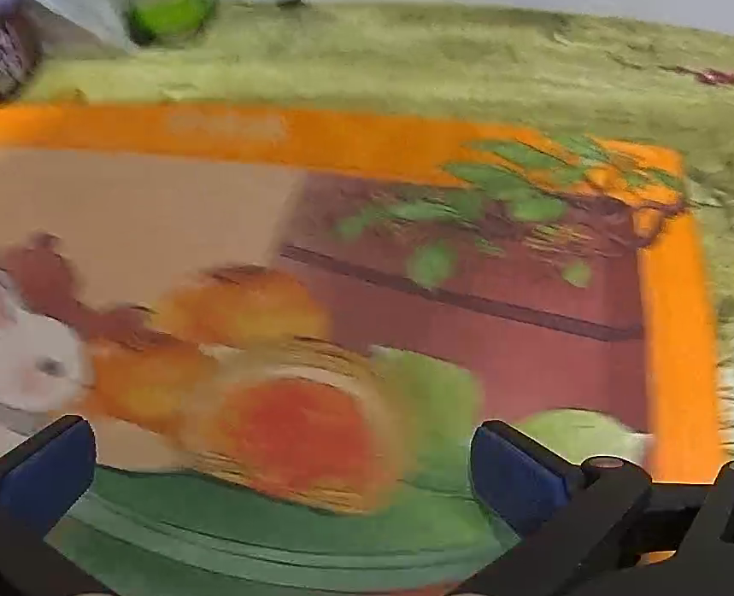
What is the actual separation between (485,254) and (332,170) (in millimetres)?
73

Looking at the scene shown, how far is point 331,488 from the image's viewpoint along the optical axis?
0.548 feet

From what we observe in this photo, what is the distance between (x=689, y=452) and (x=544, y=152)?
13.7cm

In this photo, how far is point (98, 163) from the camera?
261mm

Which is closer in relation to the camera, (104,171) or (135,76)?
(104,171)

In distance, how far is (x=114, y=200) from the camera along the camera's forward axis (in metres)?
0.246

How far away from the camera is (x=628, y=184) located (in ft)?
0.772

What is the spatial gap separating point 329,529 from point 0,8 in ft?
1.454

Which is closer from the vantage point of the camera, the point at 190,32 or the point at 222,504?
the point at 222,504

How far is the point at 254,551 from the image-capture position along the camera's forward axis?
15.6 cm

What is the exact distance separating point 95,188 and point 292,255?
0.323ft

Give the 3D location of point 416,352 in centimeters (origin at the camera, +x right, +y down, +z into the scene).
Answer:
(1.5, 1.6, 19.4)

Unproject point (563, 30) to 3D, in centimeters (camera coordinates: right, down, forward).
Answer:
(15.0, -19.5, 42.9)

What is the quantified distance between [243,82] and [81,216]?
0.203 m

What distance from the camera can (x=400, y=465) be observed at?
170 millimetres

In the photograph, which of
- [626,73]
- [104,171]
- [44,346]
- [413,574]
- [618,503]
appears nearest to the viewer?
[618,503]

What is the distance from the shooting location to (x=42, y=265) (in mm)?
224

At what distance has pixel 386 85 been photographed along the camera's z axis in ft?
1.280

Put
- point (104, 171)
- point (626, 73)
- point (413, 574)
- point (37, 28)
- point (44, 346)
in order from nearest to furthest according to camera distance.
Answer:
1. point (413, 574)
2. point (44, 346)
3. point (104, 171)
4. point (626, 73)
5. point (37, 28)

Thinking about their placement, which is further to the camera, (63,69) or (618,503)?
(63,69)

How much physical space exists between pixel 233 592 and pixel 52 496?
0.065 m

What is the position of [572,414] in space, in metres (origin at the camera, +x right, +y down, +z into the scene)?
(0.059, 0.033, 0.175)

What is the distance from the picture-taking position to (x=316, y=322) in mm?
204
